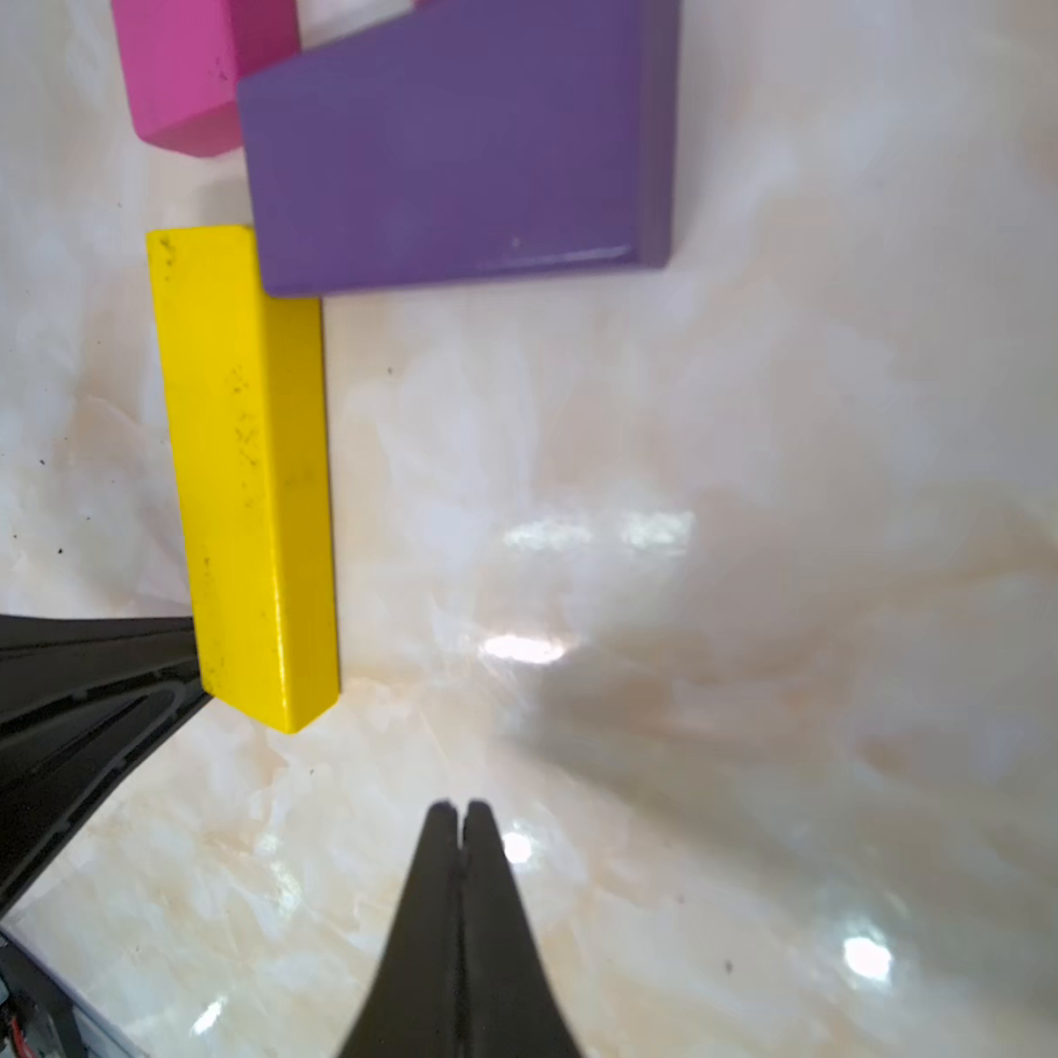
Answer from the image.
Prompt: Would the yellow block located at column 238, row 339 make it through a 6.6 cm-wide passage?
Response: Yes.

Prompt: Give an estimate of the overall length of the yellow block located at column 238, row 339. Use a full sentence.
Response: Measured end to end, the yellow block located at column 238, row 339 is approximately 8.6 cm.

